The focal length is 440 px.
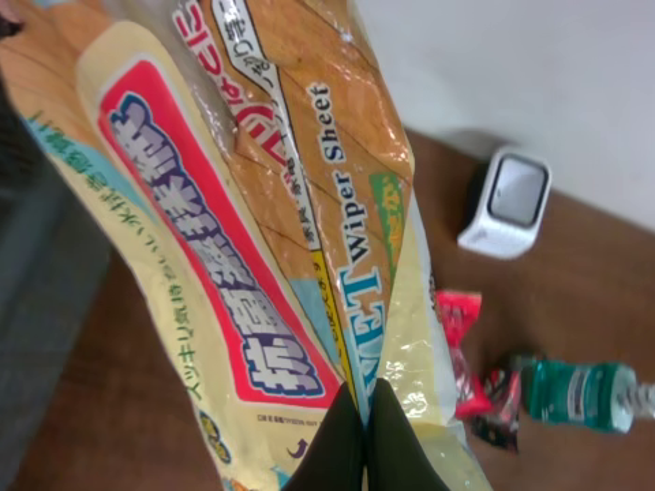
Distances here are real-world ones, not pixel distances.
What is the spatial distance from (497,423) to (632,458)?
0.755ft

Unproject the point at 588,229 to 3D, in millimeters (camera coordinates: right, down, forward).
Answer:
(405, -24, 649)

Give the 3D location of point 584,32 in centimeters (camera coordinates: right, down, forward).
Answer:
(24.7, -20.5, 40.1)

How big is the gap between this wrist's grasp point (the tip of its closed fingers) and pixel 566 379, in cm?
49.5

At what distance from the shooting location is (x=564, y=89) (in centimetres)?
47.0

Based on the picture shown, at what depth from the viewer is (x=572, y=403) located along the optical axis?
0.471m

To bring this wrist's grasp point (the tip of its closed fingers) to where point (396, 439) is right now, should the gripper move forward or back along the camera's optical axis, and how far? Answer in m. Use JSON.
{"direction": "back", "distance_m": 0.026}

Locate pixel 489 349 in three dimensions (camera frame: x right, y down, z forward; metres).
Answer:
(0.211, 0.136, 0.559)

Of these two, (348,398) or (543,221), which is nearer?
(348,398)

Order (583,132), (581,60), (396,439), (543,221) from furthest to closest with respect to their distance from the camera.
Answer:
(543,221) > (583,132) > (581,60) > (396,439)

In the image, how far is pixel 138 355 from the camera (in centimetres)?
47.2

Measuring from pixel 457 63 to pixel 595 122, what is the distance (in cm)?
18.2

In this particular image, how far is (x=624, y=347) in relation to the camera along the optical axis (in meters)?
0.607

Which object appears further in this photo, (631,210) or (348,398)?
(631,210)

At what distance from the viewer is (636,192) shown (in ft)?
1.965

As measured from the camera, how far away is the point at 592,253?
639 mm

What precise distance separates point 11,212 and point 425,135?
49.1cm

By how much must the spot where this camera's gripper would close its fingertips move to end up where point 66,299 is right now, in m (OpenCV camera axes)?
(-0.254, 0.017, 0.347)

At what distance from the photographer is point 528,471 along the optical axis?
1.725 feet

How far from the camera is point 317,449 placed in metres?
0.067

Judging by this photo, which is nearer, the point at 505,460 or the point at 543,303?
the point at 505,460

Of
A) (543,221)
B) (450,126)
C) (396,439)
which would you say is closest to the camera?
(396,439)

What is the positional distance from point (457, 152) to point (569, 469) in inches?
17.80

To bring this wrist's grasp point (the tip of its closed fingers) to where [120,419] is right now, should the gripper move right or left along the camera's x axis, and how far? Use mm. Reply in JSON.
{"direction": "left", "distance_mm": 210}

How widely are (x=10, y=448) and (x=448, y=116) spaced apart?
1.886 feet

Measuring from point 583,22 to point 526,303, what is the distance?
1.157ft

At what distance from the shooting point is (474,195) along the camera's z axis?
0.588 meters
